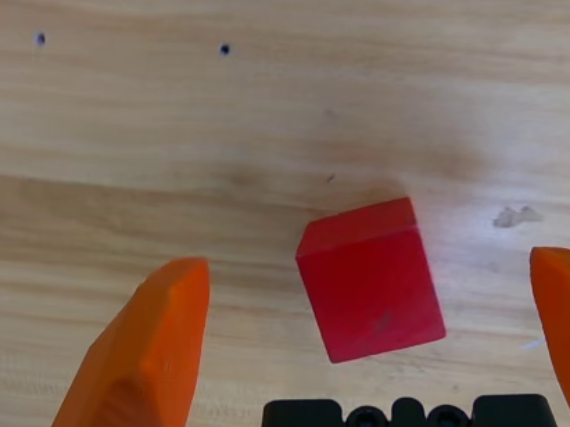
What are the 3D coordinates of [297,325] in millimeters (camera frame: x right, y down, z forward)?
(5, 46, 222)

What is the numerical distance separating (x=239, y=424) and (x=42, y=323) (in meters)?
0.094

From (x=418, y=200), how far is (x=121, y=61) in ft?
0.391

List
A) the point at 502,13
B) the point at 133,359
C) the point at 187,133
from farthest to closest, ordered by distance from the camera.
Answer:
1. the point at 187,133
2. the point at 502,13
3. the point at 133,359

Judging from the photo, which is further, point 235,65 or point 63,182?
point 63,182

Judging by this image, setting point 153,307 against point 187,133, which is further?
point 187,133

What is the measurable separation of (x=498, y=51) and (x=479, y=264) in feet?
0.255

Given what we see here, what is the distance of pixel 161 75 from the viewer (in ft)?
0.670

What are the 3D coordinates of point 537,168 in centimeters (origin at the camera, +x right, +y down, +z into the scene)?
(9.2, -1.7, 19.1)

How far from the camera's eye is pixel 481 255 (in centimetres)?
20.3

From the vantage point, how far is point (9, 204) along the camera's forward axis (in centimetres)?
22.7

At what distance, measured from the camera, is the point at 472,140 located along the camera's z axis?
0.193 m

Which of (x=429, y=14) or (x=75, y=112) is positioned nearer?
(x=429, y=14)

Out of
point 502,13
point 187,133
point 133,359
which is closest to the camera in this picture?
point 133,359

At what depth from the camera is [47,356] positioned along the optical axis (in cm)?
24.3

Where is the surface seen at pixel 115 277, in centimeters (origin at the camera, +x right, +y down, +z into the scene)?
(-6.8, 2.7, 22.8)

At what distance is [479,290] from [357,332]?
0.062 metres

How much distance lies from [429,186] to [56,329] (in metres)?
0.166

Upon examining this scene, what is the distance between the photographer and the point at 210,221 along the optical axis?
0.216m

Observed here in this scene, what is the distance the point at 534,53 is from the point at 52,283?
206 mm

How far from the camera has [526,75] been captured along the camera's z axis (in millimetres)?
184

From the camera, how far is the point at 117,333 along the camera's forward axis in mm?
106

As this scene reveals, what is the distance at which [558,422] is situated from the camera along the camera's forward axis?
8.47 inches
